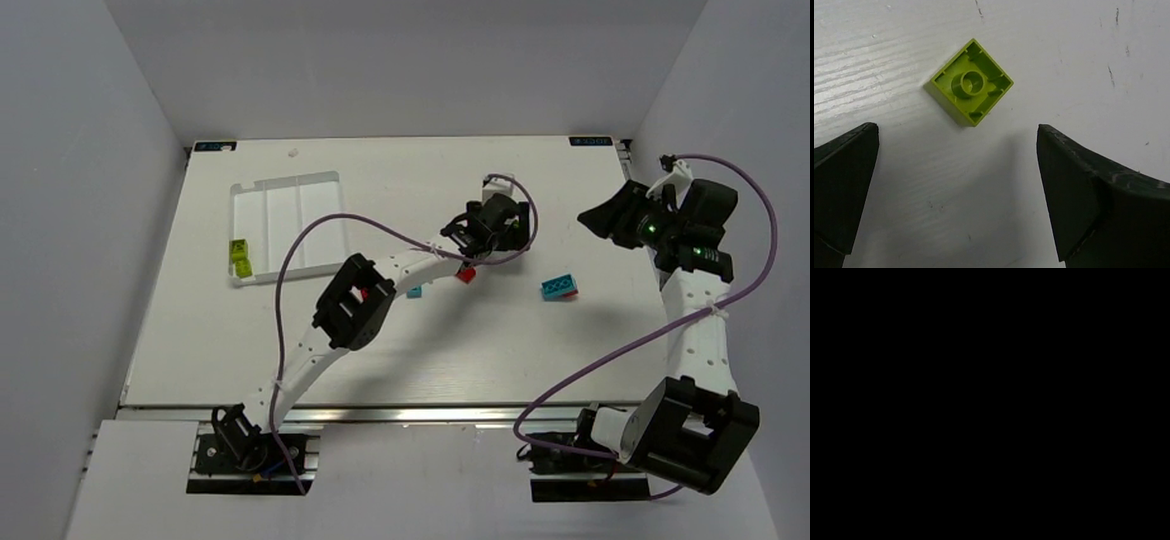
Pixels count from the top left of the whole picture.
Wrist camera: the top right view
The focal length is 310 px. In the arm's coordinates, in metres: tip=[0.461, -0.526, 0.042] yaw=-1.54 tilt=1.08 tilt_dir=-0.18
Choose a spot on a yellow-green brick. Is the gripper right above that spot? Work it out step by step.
Yellow-green brick: pixel (971, 82)
Spot straight below the gripper: (945, 132)
Error right in the picture ≈ 0.011 m
Error up in the picture ≈ 0.026 m
Picture right, in the arm's axes = (cos(yaw), sin(yaw)) = (cos(-1.54), sin(-1.54)) = (0.031, -1.000)
Picture up, in the arm's axes = (-sin(yaw), cos(yaw)) = (1.000, 0.031)
Move = error right × picture right + error up × picture up = 0.011 × (0.031, -1.000) + 0.026 × (1.000, 0.031) = (0.026, -0.010) m
New position = tip + move = (0.461, -0.526) + (0.026, -0.010) = (0.487, -0.536) m
Distance to move = √(0.026² + (-0.010)²) = 0.028 m
Lined up (within 0.02 m)? 0.028 ≥ 0.02, so no
